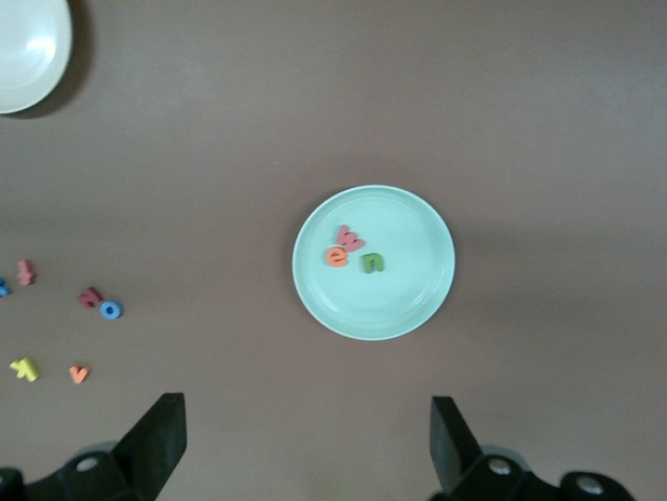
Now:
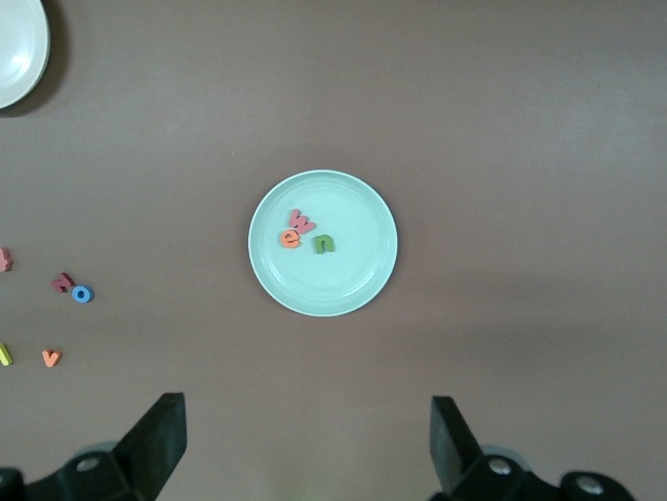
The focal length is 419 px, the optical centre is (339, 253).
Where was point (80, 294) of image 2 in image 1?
[108, 310]
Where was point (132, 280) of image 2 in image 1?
[164, 296]
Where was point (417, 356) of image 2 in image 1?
[466, 380]
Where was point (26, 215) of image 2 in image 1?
[49, 225]
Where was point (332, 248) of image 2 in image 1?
[382, 268]
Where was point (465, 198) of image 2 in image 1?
[530, 216]
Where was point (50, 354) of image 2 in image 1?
[78, 370]
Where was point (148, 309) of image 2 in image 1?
[181, 326]
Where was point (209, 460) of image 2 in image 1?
[244, 478]
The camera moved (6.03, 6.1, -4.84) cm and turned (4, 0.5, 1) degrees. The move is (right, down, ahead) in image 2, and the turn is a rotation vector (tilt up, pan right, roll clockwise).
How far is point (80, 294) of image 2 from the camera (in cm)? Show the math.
Same point in image 1: (108, 310)
Lens distortion: small
Without the rotation = (108, 310) rotated by (-4, -0.5, -1) degrees = (102, 345)
Shift in y = 345 - 294 = 51 px
Pixels from centre = 345 - 253 = 92 px
Depth = (focal length * move down - pixels from centre * move ahead) / shift = (419 * 6.1 - 92 * (-4.84)) / 51 = (2555.9 - (-445.28)) / 51 = 3001.18 / 51 = 58.8 cm
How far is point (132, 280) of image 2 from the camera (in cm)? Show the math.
Same point in image 1: (164, 296)
Lens distortion: small
Without the rotation = (164, 296) rotated by (-4, -0.5, -1) degrees = (159, 329)
Shift in y = 329 - 280 = 49 px
Pixels from centre = 329 - 253 = 76 px
Depth = (focal length * move down - pixels from centre * move ahead) / shift = (419 * 6.1 - 76 * (-4.84)) / 49 = (2555.9 - (-367.84)) / 49 = 2923.74 / 49 = 59.7 cm
